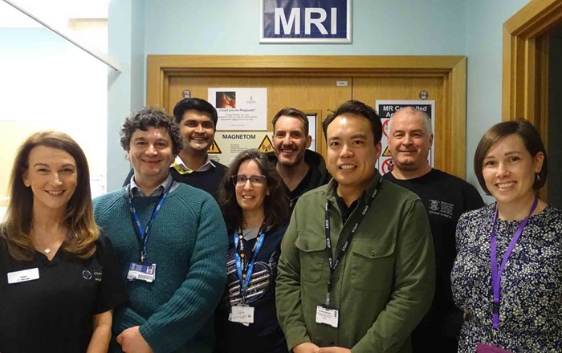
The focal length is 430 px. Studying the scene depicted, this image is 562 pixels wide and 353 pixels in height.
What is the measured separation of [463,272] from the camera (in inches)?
63.1

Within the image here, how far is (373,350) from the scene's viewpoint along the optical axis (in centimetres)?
152

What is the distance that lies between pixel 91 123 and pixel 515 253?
3070mm

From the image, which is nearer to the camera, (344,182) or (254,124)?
(344,182)

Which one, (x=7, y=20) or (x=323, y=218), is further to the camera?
(x=7, y=20)

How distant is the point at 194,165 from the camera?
2.52 metres

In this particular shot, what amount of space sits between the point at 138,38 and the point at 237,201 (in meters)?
1.62

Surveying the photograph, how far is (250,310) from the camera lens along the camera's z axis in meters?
1.83

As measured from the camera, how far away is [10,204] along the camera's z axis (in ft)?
5.22

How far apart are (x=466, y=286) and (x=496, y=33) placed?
1.66 meters

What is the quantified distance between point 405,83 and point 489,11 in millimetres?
703

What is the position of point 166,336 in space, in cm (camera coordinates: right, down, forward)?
(-43, 60, 162)

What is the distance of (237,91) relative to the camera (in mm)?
3154

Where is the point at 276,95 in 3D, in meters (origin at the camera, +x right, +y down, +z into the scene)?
(-0.03, -0.59, 3.16)

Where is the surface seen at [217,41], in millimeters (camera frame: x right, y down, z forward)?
(-450, -966, 3064)

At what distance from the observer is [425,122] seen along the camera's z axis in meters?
2.19

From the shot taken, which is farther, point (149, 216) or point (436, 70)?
point (436, 70)

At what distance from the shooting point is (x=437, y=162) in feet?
10.3

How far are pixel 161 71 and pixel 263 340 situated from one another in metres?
2.09

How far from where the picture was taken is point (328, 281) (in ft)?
5.42

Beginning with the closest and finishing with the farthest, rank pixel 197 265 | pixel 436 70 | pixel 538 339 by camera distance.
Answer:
pixel 538 339 → pixel 197 265 → pixel 436 70

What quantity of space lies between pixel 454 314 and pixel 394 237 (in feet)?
2.38

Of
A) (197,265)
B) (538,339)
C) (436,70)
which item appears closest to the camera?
(538,339)
